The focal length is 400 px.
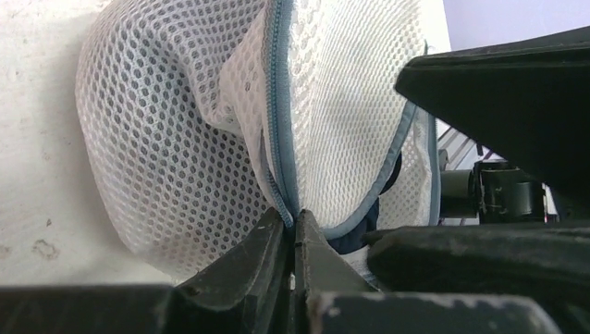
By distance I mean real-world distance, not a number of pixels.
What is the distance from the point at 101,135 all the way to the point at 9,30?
0.060 meters

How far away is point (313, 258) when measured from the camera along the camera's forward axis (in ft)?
0.309

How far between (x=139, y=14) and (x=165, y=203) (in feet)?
0.262

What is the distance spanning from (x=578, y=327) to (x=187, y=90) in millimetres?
156

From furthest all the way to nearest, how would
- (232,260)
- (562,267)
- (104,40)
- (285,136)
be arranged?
(104,40)
(285,136)
(232,260)
(562,267)

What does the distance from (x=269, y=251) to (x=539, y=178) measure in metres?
0.116

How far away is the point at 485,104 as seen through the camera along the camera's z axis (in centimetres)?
13.8

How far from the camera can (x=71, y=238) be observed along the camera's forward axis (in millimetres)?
187

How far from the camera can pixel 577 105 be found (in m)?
0.130

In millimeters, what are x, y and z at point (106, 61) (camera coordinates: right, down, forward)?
(-77, -43, 166)

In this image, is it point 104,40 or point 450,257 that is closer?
point 450,257

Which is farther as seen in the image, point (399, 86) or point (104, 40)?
point (104, 40)

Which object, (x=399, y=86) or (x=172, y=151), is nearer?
(x=399, y=86)

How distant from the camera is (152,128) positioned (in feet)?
0.555

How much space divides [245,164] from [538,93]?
0.114 metres

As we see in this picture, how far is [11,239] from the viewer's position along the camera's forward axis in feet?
0.551

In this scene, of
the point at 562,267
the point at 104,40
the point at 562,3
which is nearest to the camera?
the point at 562,267

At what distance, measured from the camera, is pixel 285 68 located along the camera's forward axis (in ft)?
0.437

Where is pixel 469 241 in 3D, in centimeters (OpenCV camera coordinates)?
(3.2, 1.4, 7.3)

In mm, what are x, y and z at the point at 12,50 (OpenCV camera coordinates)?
(-121, -50, 173)

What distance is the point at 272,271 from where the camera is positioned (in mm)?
89

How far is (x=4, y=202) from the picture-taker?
167 millimetres
